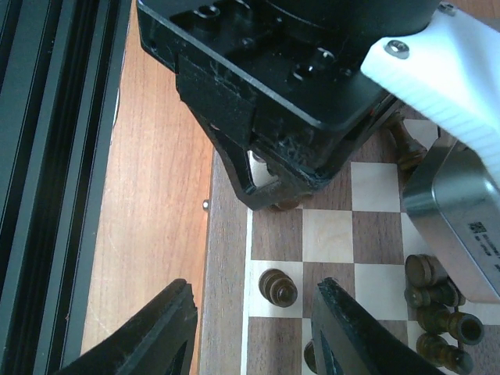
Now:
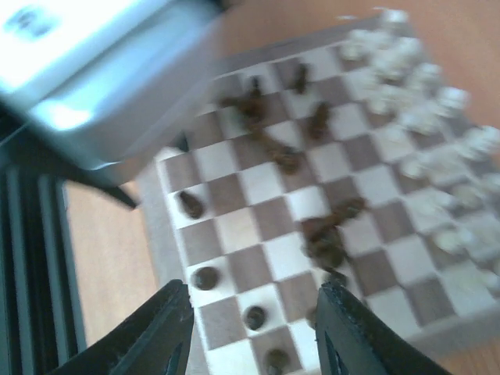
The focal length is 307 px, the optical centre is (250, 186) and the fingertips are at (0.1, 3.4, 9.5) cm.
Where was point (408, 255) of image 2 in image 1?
out of view
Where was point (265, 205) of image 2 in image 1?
[372, 217]
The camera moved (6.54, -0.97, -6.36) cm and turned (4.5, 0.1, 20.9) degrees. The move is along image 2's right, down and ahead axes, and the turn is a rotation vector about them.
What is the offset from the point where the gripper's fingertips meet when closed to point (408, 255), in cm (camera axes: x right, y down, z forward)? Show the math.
Same point in image 1: out of view, so can't triangulate
Estimated depth ≈ 23.0 cm
Right of the camera = (x - centre x) · depth / focal length = (408 - 250) · 23.0 / 307 = 11.8 cm
Down from the camera = (y - centre y) · depth / focal length = (255 - 186) · 23.0 / 307 = 5.2 cm
Offset = (right, down, depth) - fingertips = (11.8, 5.2, 23.0) - (0.1, 3.4, 9.5) = (11.7, 1.8, 13.5) cm
Between the fingers? no
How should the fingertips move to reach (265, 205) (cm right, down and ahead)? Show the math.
Same point in image 1: (372, 217)
Lens distortion: small
With the camera's turn undone = (372, 217) rotated by (-4.5, -0.1, -20.9) degrees = (379, 195)
Disparity in x = 379 - 265 = 114 px
Pixels from centre = 379 - 250 = 129 px
Depth = (focal length · move right - pixels from centre · move ahead) / disparity = (307 · 6.54 - 129 · (-6.36)) / 114 = (2007.78 - (-820.44)) / 114 = 2828.22 / 114 = 24.8 cm
Right of the camera = (x - centre x) · depth / focal length = (265 - 250) · 24.8 / 307 = 1.2 cm
Down from the camera = (y - centre y) · depth / focal length = (205 - 186) · 24.8 / 307 = 1.5 cm
Offset = (right, down, depth) - fingertips = (1.2, 1.5, 24.8) - (0.1, 3.4, 9.5) = (1.1, -1.9, 15.3) cm
Between the fingers? no
